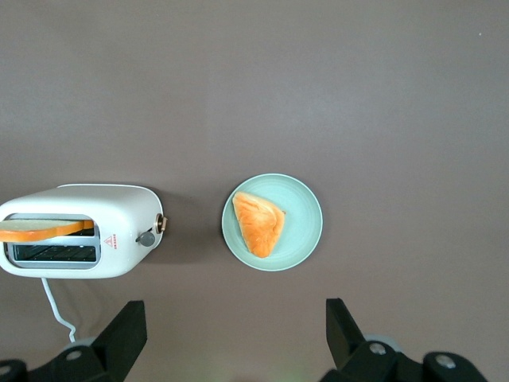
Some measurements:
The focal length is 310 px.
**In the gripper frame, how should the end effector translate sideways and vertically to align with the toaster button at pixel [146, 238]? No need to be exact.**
You'd move 17 cm left and 6 cm down.

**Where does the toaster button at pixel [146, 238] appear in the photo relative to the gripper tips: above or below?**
The toaster button at pixel [146, 238] appears above the gripper tips in the photo.

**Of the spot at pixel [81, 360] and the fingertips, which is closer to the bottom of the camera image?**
The spot at pixel [81, 360] is nearer the bottom of the camera image than the fingertips.

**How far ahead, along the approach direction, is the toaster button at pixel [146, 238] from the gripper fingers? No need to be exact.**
33 cm or so.

